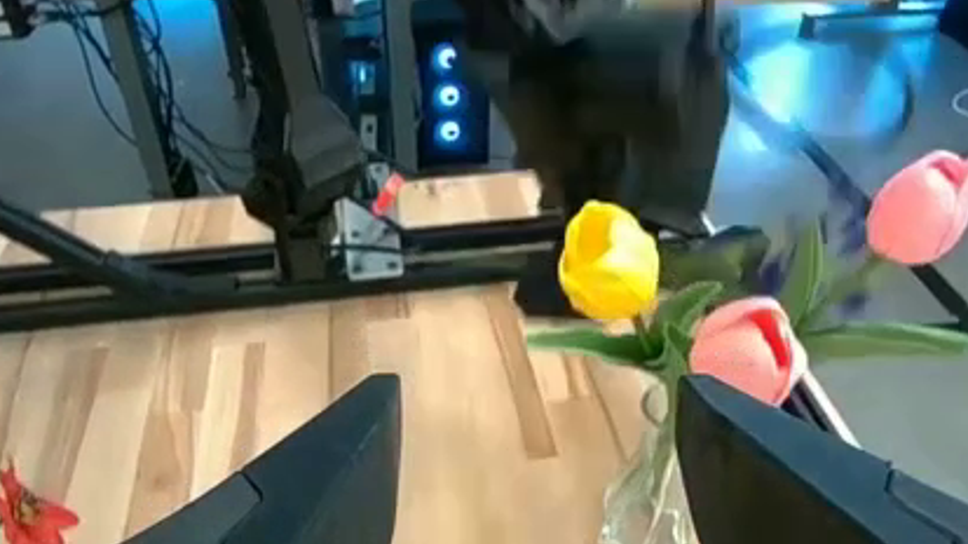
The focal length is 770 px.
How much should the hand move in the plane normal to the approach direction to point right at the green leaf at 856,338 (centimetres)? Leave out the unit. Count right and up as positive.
15.0, -8.2
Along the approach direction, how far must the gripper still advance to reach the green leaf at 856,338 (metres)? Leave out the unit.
0.204
